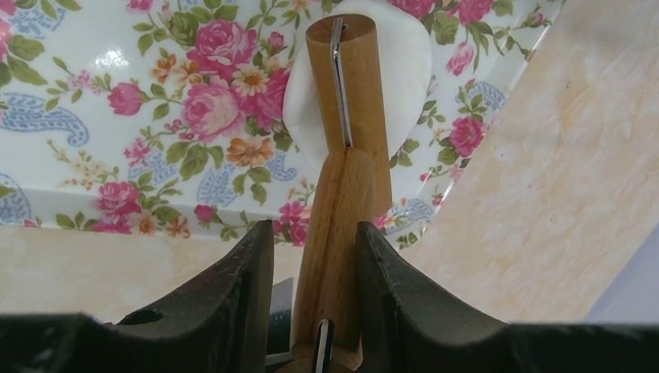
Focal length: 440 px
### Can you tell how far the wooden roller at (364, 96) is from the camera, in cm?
16.9

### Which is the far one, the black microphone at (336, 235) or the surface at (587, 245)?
No black microphone in view.

